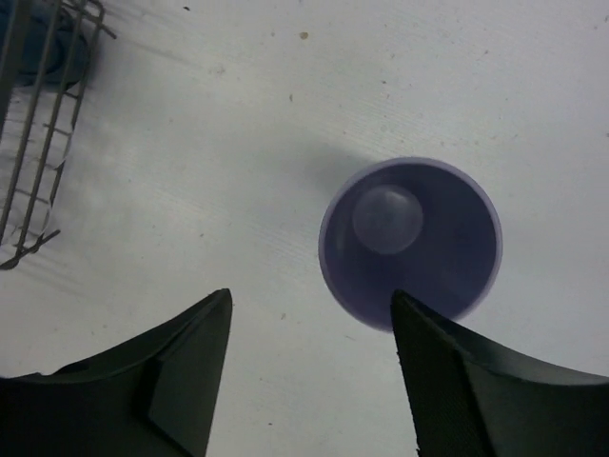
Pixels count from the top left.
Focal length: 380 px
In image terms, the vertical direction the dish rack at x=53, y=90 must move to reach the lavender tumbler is down.
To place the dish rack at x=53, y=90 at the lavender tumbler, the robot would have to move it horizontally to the right in the image.
